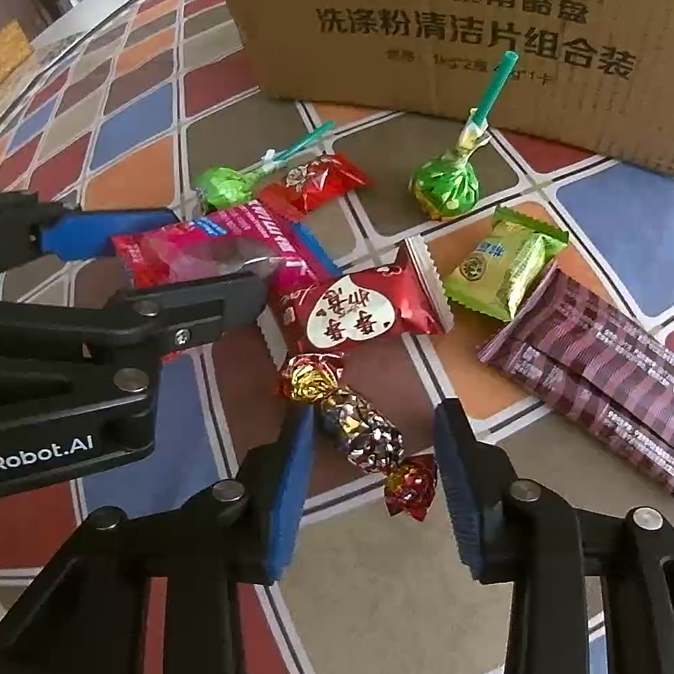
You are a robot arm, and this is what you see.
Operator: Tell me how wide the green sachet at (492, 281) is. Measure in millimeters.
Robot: I'd estimate 22 mm.
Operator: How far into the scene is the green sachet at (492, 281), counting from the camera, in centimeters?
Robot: Roughly 13.2 cm from the viewpoint.
